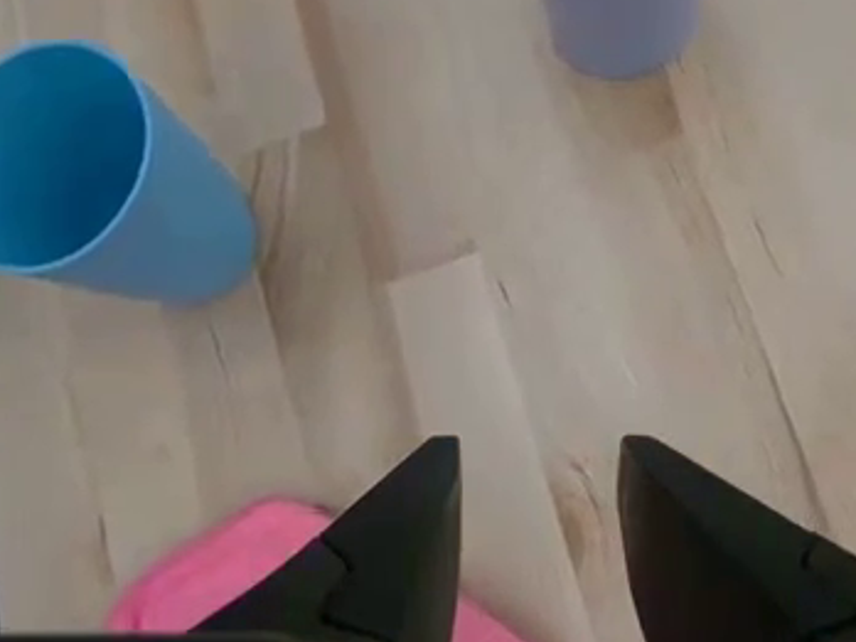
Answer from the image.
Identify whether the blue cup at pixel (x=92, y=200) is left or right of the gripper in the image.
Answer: Should be left.
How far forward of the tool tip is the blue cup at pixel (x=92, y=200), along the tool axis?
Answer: Close to 22.2 cm.
